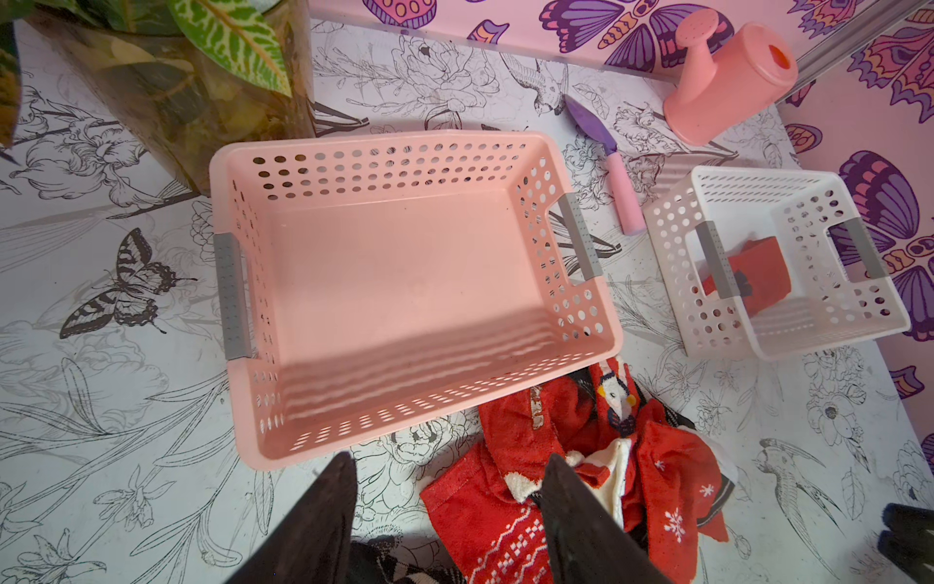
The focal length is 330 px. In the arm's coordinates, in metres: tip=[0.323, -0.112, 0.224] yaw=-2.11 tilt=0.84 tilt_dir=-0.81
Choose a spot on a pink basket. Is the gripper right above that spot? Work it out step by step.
Pink basket: at (416, 309)
Where the gripper would land: (395, 437)
Error right in the image ≈ 0.025 m
Error up in the image ≈ 0.102 m
Image right, in the arm's axes = (cos(yaw), sin(yaw)) = (cos(-2.11), sin(-2.11)) = (-0.513, -0.858)
Image up, in the arm's axes = (-sin(yaw), cos(yaw)) = (0.858, -0.513)
Move = error right · image right + error up · image up = 0.025 · (-0.513, -0.858) + 0.102 · (0.858, -0.513) = (0.075, -0.074) m
Target = tip + move = (0.323, -0.112) + (0.075, -0.074) = (0.398, -0.186) m
Length of the move = √(0.075² + (-0.074)²) = 0.105 m
Lined up (within 0.02 m)? 0.105 ≥ 0.02, so no
